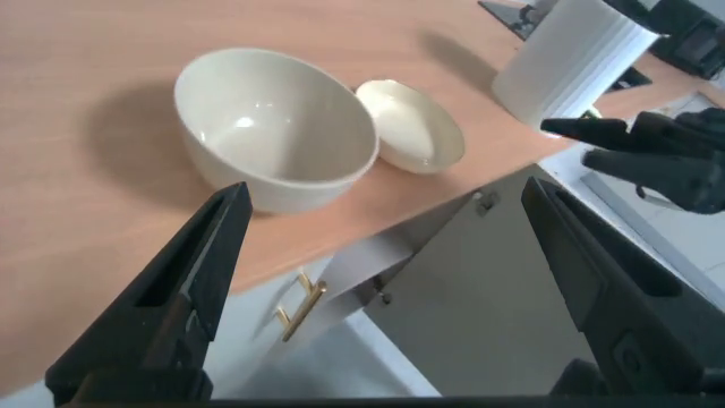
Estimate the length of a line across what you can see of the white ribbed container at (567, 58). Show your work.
Actual size ≈ 12.6 cm
Edges: (535, 28), (604, 91)
Size in the image = sqrt((604 - 535)^2 + (91 - 28)^2) = 93 px
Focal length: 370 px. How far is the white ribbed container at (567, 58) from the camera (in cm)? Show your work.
Distance = focal length * actual size / size in the image = 370 * 12.6 / 93 = 50.1 cm
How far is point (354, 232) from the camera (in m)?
0.31
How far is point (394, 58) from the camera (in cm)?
50.9
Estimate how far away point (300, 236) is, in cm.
28.1
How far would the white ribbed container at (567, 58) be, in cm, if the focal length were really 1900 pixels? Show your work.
Distance = focal length * actual size / size in the image = 1900 * 12.6 / 93 = 257.4 cm
